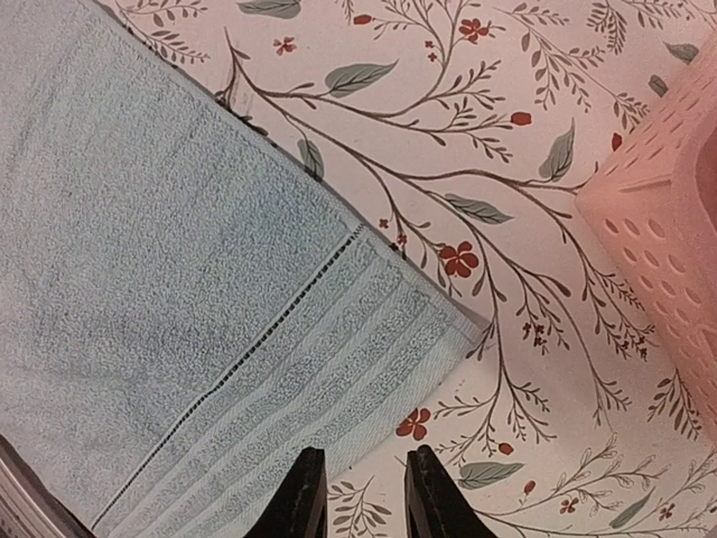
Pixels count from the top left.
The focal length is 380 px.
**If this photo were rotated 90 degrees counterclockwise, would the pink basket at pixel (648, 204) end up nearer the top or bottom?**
top

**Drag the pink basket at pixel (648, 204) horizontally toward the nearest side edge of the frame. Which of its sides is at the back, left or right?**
left

